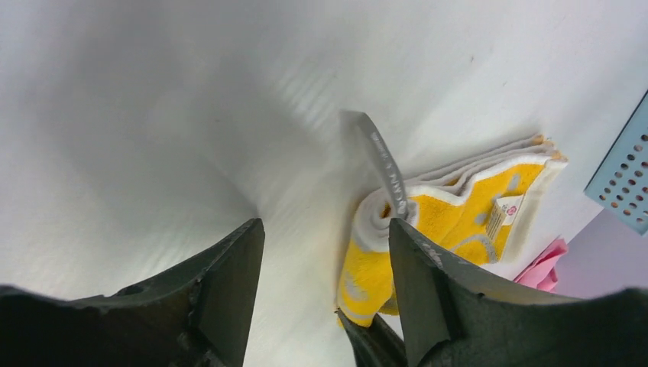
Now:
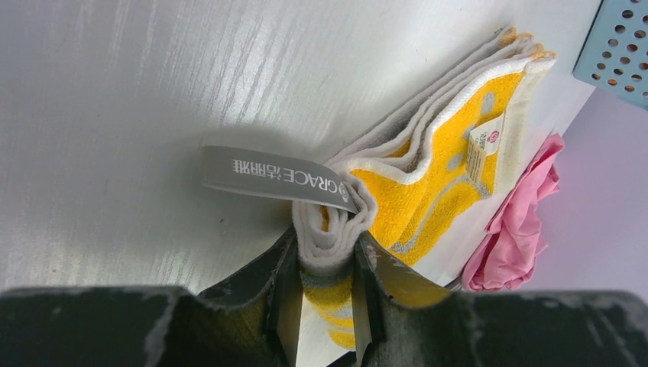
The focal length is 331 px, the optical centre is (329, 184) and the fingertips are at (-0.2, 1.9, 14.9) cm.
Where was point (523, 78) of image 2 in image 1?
[543, 170]
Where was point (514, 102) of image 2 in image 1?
[533, 189]
